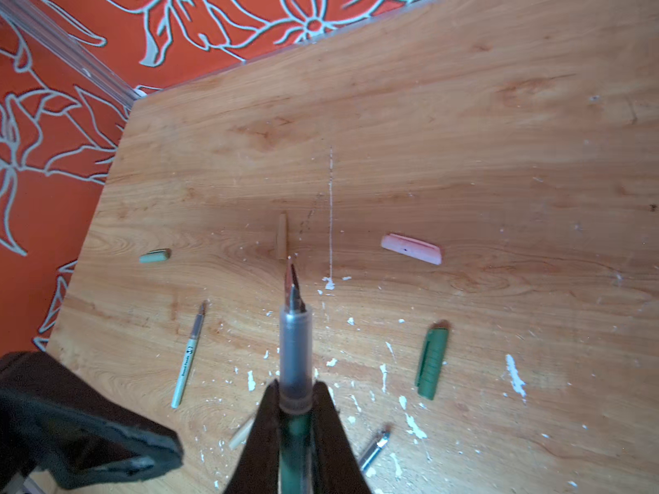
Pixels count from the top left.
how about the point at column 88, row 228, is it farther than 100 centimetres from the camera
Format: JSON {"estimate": false}
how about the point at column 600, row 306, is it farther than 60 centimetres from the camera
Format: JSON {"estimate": false}
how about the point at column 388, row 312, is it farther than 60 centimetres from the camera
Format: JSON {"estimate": false}
